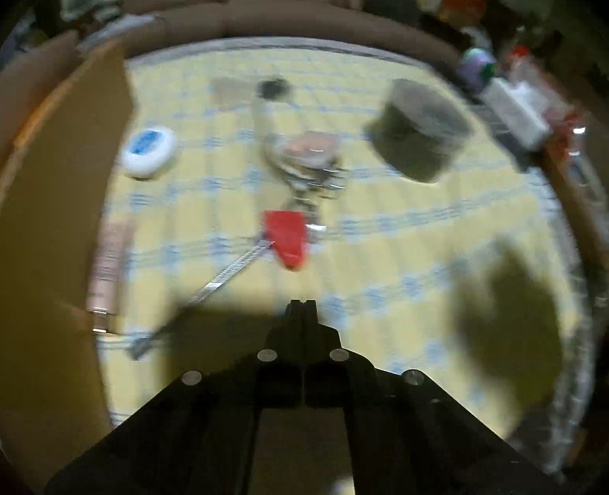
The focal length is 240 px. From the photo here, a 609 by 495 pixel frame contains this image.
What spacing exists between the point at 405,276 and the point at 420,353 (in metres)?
0.053

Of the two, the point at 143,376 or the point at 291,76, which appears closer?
the point at 143,376

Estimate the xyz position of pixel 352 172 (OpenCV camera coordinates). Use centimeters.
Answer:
(3.9, -6.0, 18.5)

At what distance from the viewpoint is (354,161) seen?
19.1 centimetres

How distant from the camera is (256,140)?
18.2cm

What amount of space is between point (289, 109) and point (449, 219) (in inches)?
7.16

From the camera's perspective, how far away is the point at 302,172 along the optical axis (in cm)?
17.2

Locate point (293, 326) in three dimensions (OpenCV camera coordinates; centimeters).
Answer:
(-0.4, 3.3, 9.8)

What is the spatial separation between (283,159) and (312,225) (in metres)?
0.060

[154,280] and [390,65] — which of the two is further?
[390,65]

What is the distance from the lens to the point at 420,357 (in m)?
0.129

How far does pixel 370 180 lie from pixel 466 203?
107 millimetres

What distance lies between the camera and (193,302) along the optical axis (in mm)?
122

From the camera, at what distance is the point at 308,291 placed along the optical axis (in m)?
0.136

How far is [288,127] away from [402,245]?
0.140 meters

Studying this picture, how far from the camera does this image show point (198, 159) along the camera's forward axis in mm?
165

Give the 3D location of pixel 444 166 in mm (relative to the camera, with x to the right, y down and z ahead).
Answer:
(133, -76, 192)

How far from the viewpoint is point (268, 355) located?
78 mm

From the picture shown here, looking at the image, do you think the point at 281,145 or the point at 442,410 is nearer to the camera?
the point at 442,410

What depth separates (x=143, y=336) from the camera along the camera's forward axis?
0.108 meters

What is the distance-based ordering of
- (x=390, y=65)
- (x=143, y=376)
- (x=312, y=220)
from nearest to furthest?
(x=143, y=376) → (x=312, y=220) → (x=390, y=65)

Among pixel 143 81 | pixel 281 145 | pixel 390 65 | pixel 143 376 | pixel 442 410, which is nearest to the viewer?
pixel 442 410

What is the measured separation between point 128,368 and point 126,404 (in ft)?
0.077
